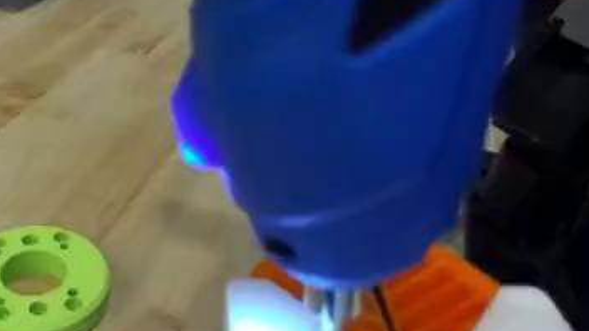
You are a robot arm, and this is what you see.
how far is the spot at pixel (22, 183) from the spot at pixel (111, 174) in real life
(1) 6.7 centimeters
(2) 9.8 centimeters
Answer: (1) 6.7 centimeters
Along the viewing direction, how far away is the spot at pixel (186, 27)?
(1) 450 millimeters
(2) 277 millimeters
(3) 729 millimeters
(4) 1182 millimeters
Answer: (3) 729 millimeters
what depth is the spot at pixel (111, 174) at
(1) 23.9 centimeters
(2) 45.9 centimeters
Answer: (2) 45.9 centimeters
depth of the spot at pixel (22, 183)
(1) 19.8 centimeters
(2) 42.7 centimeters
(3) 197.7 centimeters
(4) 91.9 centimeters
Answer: (2) 42.7 centimeters
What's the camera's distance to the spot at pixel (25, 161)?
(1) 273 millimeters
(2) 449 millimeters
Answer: (2) 449 millimeters
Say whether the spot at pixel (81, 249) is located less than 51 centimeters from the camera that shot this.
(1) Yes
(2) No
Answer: (1) Yes
